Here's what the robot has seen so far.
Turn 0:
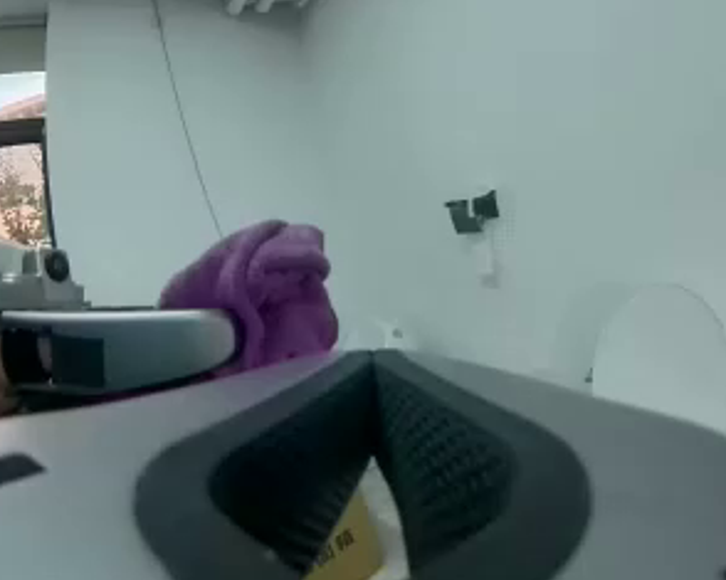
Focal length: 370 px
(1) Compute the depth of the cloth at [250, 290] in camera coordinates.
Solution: It's roughly 15.6 cm from the lens.
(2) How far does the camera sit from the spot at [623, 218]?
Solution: The depth is 99.5 cm.
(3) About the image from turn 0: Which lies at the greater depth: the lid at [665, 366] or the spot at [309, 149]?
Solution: That would be the spot at [309, 149].
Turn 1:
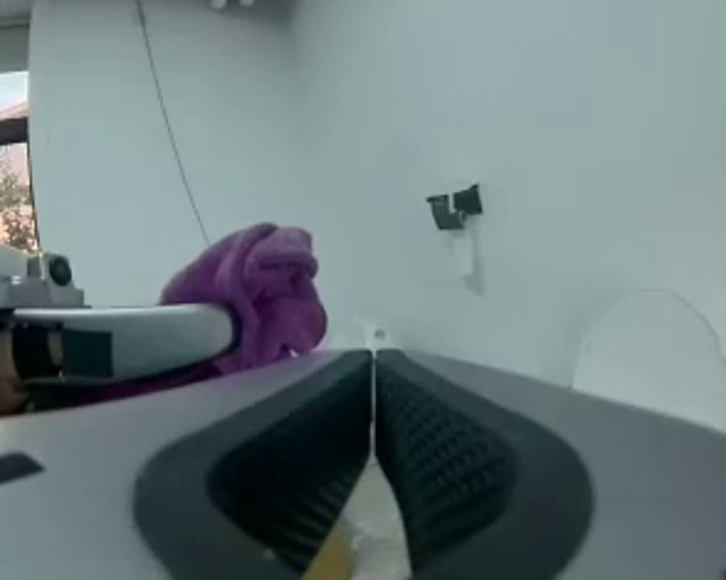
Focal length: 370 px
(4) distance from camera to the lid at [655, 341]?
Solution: It's roughly 69.8 cm from the lens.
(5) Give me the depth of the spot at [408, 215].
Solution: 160.4 cm.
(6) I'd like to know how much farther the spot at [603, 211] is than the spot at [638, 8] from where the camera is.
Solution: Approximately 31.4 cm.
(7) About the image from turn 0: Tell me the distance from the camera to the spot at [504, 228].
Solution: Estimated at 136.0 cm.
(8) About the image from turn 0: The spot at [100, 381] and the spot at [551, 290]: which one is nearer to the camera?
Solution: It looks like the spot at [100, 381] is nearer.
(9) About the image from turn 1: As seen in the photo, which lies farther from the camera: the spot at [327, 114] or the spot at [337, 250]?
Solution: The spot at [337, 250] is further.
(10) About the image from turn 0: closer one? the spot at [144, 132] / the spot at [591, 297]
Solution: the spot at [591, 297]
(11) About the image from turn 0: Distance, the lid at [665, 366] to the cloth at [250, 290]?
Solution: Around 101.1 cm, point to point.
